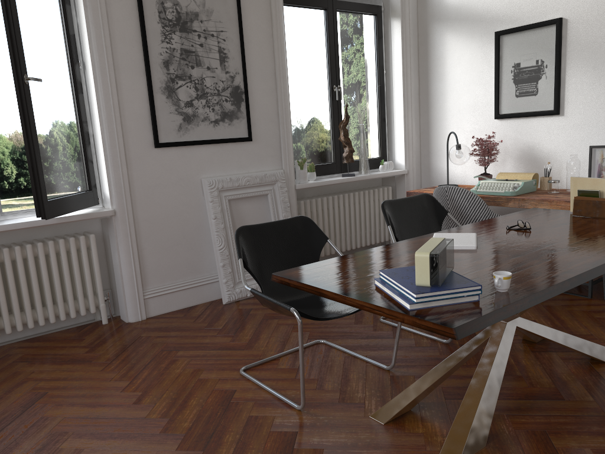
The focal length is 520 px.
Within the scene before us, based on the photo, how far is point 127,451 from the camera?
94.0 inches

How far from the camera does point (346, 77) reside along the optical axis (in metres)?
5.55

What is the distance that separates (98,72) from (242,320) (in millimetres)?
2095

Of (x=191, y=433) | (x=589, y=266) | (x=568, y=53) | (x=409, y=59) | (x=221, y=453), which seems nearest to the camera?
(x=589, y=266)

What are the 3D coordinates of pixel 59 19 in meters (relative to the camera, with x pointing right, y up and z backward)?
(-1.73, 1.56, -3.73)

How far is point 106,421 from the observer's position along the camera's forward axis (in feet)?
8.75

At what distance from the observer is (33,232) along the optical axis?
3997 millimetres

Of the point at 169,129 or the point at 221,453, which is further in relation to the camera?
the point at 169,129

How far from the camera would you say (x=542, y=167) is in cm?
487

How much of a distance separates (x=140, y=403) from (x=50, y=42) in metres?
2.51

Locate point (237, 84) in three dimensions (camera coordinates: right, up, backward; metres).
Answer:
(-0.55, 1.31, -4.45)

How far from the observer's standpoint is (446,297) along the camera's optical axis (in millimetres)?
1800

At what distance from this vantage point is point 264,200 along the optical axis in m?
4.77

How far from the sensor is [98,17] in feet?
12.2

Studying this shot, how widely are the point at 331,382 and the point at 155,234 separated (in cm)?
201

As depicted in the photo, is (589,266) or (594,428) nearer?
(589,266)

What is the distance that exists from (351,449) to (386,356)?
988 millimetres

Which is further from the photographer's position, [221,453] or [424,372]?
[424,372]

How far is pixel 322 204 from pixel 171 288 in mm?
1838

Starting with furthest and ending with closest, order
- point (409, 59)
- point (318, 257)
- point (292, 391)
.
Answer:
point (409, 59) > point (318, 257) > point (292, 391)

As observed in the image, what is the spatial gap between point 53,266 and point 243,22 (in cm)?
250

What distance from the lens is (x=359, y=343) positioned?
3424mm

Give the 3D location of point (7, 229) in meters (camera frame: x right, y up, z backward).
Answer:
(-1.98, 0.06, -3.52)
